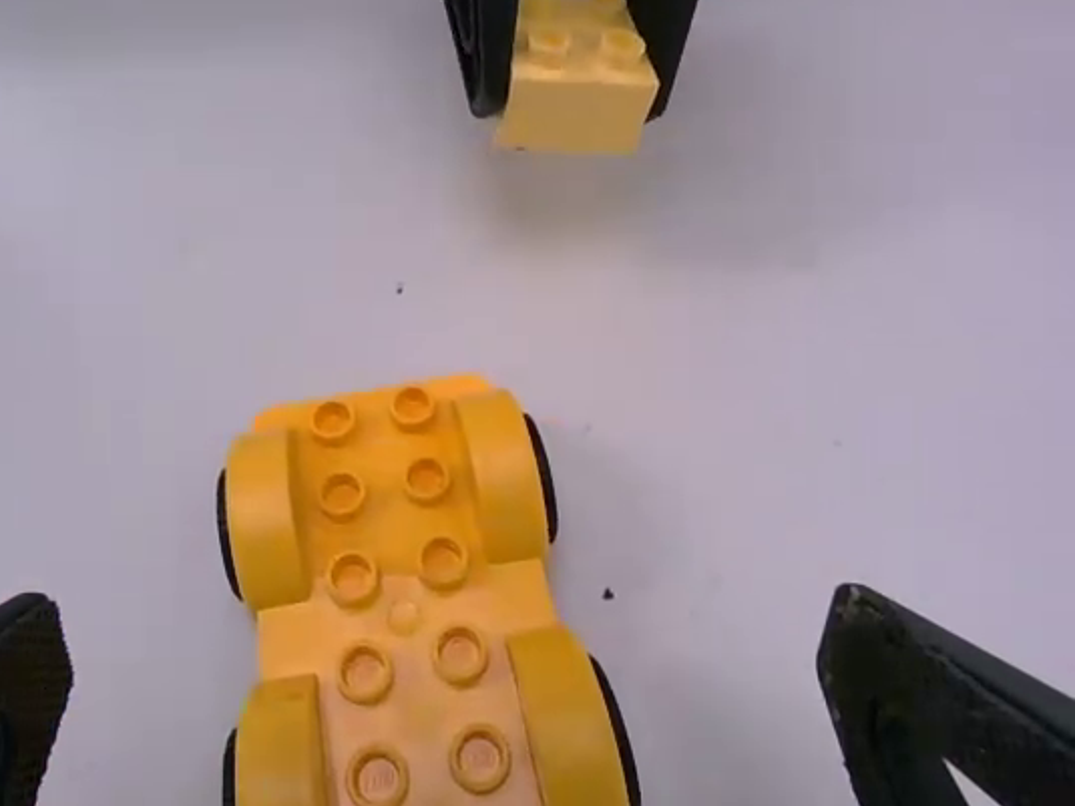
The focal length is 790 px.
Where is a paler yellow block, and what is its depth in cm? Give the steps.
Pixel: (585, 85)
Endpoints: (512, 64), (656, 76)
Apparent size = √((656 - 512)² + (76 - 64)²) = 144 px
True size ≈ 3.1 cm
Depth = focal length × true size / apparent size = 790 × 3.1 / 144 = 17.0 cm
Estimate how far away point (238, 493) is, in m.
0.137
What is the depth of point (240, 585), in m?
0.135
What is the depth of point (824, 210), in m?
0.213
